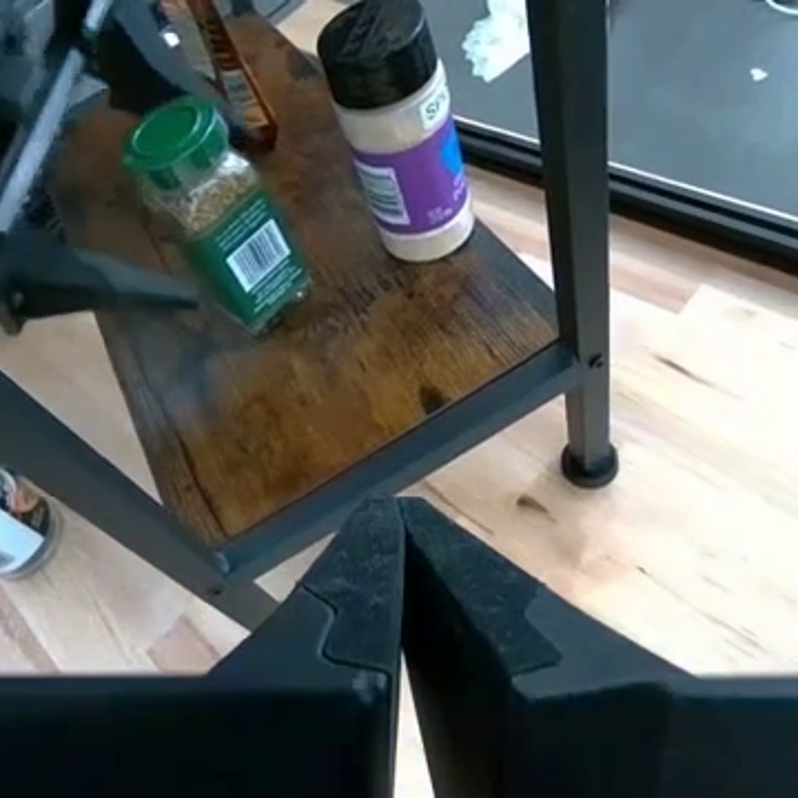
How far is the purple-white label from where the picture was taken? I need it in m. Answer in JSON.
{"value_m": 0.318}
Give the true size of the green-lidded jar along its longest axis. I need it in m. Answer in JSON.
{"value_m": 0.109}
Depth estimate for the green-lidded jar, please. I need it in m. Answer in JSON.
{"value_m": 0.314}
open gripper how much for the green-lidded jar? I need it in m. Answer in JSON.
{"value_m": 0.044}
